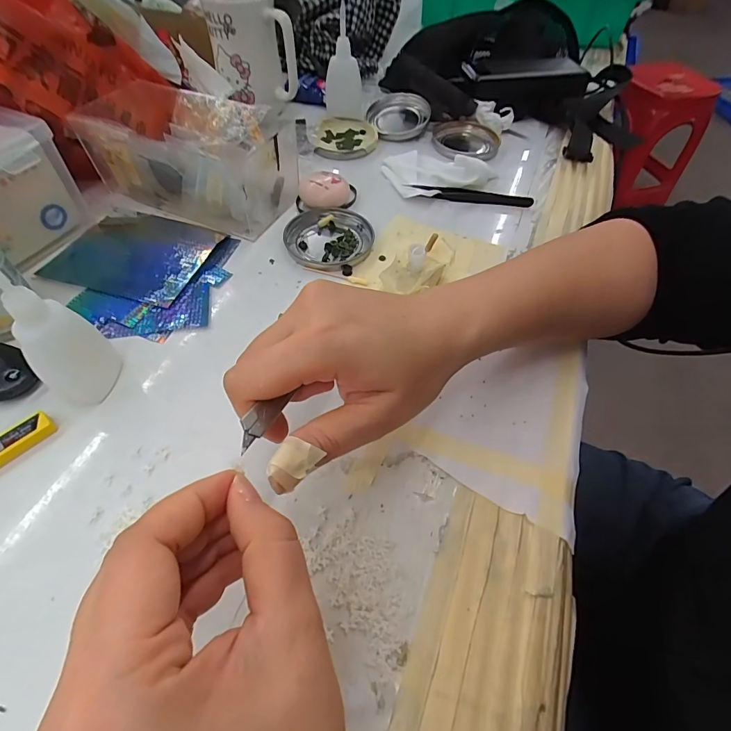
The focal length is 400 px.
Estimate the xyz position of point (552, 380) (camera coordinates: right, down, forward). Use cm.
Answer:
(13.3, 1.1, 28.4)

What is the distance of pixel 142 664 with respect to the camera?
0.10 metres

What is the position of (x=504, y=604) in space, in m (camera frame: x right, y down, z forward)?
(0.069, 0.119, 0.199)

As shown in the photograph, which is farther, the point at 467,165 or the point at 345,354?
the point at 467,165

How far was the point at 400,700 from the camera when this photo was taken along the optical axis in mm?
182

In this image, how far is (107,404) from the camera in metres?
0.26

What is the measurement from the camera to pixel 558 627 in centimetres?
19.8

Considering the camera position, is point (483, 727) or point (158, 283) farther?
point (158, 283)

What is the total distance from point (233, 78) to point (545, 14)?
15.79 inches

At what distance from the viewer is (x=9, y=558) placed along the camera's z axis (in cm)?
21.0

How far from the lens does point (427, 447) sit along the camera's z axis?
25.3 centimetres

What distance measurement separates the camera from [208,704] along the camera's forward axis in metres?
0.10

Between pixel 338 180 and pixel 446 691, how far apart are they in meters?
0.39

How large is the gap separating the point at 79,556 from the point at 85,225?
29.2cm

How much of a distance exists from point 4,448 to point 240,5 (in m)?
0.46

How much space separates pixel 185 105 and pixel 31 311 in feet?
0.86

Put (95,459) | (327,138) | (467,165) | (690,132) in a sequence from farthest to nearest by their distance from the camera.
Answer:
(690,132)
(327,138)
(467,165)
(95,459)

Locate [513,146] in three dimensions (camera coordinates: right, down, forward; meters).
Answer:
(0.180, -0.267, 0.487)

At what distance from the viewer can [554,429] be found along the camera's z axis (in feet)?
0.87

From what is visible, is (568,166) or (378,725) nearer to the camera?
(378,725)

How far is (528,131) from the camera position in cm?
51.0

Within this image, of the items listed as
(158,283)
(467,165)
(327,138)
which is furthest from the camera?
(327,138)

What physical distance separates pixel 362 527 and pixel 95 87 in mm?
432
